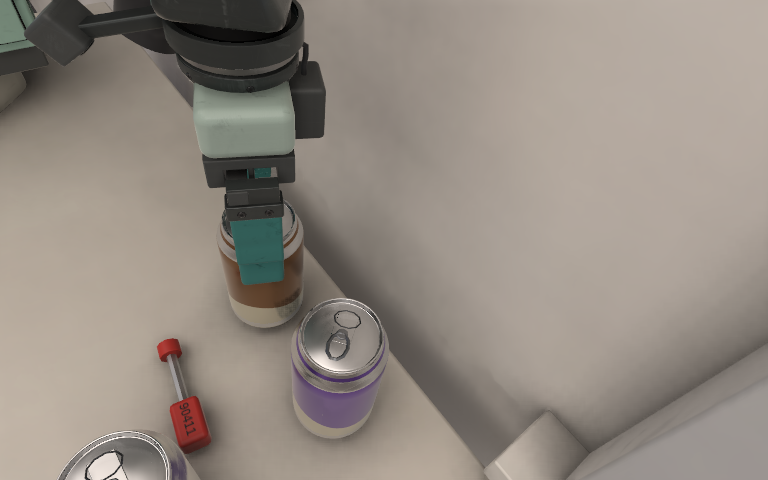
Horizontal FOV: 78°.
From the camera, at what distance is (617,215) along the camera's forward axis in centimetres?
25.4

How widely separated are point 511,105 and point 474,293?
16.3cm

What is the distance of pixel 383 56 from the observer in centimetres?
35.2

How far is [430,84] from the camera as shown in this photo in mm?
325

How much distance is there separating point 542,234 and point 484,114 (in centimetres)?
8.4

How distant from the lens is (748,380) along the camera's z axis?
191mm

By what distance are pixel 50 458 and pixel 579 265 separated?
0.395 m

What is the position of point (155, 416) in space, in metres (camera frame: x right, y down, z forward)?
(-0.181, 0.140, 0.378)

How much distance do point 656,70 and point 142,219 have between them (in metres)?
0.473

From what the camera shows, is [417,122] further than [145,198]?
No

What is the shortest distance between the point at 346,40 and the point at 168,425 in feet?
1.099

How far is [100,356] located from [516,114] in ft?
1.247

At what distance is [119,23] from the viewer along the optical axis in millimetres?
238

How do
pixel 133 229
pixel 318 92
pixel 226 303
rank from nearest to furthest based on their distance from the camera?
pixel 318 92, pixel 226 303, pixel 133 229

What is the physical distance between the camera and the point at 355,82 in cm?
39.5

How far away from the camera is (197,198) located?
1.724 feet

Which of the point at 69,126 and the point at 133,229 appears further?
the point at 69,126

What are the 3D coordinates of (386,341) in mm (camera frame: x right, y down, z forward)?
(2, 69, 322)

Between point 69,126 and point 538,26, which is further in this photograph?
point 69,126

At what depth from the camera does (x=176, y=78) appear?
2.661 ft

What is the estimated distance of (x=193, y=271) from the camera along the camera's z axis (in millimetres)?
466

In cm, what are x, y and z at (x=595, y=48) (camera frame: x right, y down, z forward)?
(10.0, -9.1, 22.6)

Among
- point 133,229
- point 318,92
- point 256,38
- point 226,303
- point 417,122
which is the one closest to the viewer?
point 256,38
